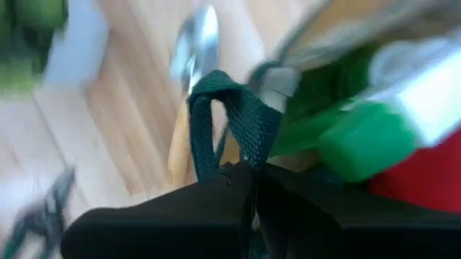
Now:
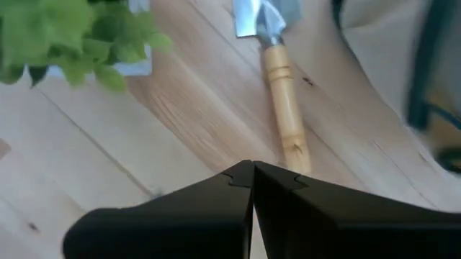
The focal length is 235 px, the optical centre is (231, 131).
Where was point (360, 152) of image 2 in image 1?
hidden
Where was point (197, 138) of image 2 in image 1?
[113, 139]
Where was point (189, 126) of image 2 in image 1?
[111, 128]
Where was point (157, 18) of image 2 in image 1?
[115, 40]
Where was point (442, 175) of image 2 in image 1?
hidden
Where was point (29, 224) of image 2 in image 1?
out of view
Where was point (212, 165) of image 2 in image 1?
[118, 163]
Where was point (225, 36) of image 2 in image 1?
[160, 71]
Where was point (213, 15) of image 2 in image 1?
[157, 53]
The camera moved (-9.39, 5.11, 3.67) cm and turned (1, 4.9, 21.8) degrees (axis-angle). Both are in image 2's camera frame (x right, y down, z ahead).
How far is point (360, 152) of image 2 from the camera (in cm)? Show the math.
Same point in image 1: hidden, so can't triangulate
Depth by eye ≈ 19.1 cm
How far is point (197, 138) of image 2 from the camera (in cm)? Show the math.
Same point in image 1: (113, 139)
Lens distortion: small
With the camera's turn undone = (113, 139) rotated by (-1, -4.9, -21.8) degrees = (100, 193)
Shift in x = 100 − 197 = -97 px
Pixels from centre = 100 − 231 = -131 px
Depth = (focal length × move right − pixels from centre × move ahead) ÷ shift = (235 × (-9.39) − (-131) × 3.67) ÷ (-97) = (-2206.65 − (-480.77)) ÷ (-97) = -1725.88 ÷ (-97) = 17.8 cm
